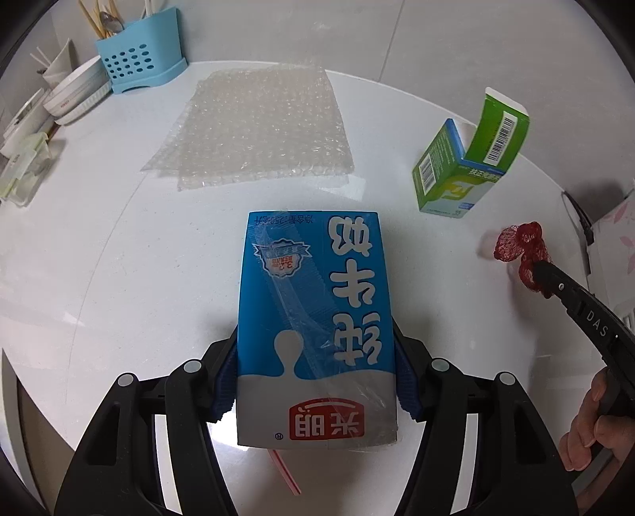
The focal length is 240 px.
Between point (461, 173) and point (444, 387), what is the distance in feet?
0.47

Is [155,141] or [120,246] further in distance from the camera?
[155,141]

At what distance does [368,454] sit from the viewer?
0.12 metres

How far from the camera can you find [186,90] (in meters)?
0.24

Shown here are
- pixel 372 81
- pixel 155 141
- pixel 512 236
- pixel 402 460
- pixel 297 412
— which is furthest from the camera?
pixel 372 81

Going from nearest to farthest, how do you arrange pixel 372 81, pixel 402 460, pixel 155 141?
pixel 402 460, pixel 155 141, pixel 372 81

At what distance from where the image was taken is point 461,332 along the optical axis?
0.16 m

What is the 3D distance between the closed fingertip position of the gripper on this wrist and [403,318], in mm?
69

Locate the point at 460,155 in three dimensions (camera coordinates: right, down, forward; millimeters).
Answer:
(96, -70, 131)

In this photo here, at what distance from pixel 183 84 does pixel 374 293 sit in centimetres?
38.2

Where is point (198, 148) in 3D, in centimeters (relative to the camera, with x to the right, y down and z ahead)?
(-11.3, -10.8, 19.8)

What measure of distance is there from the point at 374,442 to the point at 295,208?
0.527 ft

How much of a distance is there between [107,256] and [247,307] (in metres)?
0.17

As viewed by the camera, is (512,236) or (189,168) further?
(189,168)

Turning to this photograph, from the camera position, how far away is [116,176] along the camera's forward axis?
0.18 m

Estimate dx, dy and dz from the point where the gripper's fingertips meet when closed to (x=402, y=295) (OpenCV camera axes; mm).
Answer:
(63, -10, 37)

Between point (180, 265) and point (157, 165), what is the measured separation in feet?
0.38

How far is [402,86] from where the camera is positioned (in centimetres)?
26.7

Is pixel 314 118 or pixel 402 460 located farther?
pixel 314 118

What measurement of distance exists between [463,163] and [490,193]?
135mm

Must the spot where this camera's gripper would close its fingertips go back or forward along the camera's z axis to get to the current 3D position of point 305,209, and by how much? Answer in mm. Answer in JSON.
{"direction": "forward", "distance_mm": 54}

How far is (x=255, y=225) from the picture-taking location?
0.11 m

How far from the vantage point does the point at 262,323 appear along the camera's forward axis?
0.09m

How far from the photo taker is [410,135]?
0.23 metres

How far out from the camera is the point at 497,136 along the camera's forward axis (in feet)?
0.35

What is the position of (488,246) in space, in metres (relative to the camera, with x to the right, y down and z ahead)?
(0.167, -0.014, 0.193)

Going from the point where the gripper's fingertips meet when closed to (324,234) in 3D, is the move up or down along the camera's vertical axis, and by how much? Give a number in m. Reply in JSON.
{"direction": "up", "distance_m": 0.046}
